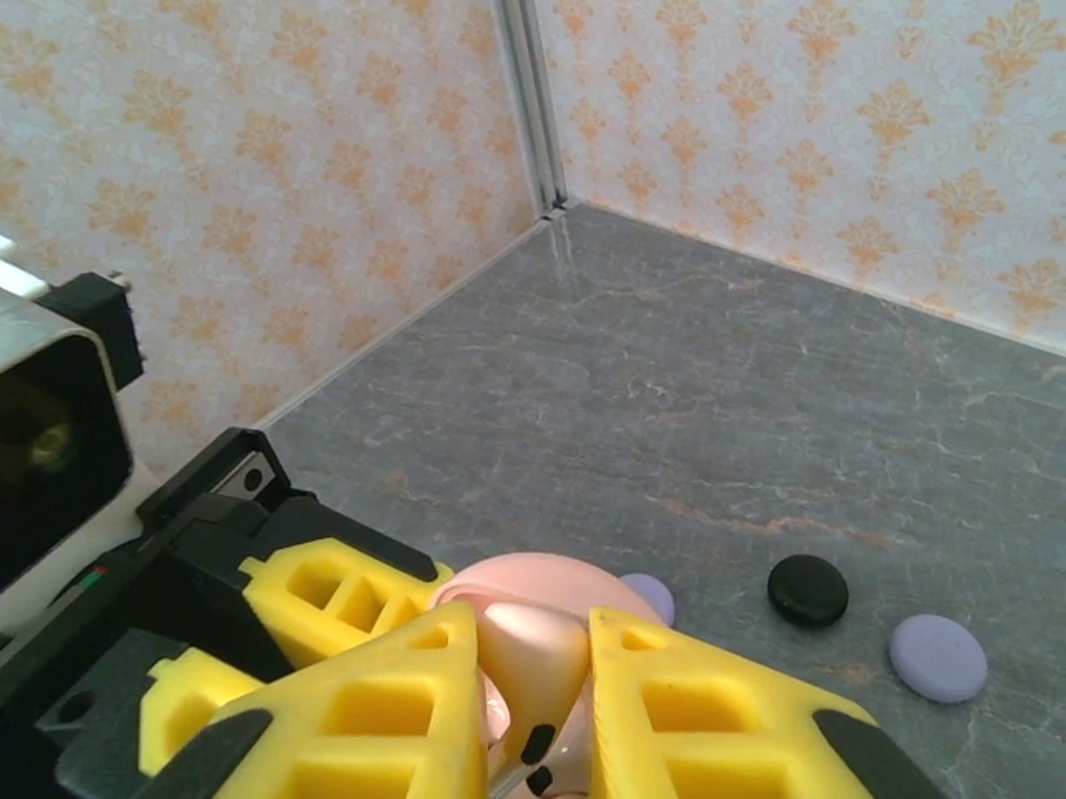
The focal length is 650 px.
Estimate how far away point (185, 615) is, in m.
0.144
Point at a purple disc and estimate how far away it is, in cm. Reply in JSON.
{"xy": [938, 656], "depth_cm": 37.4}
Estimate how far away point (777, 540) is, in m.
0.466
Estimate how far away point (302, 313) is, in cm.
73.4
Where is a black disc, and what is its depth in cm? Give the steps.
Location: (808, 588)
Edge pixels: (768, 591), (848, 591)
Span in the image = 848 - 768 = 80 px
Real span: about 4.9 cm
Distance from the camera = focal length * real span / span in the image = 650 * 4.9 / 80 = 39.8 cm
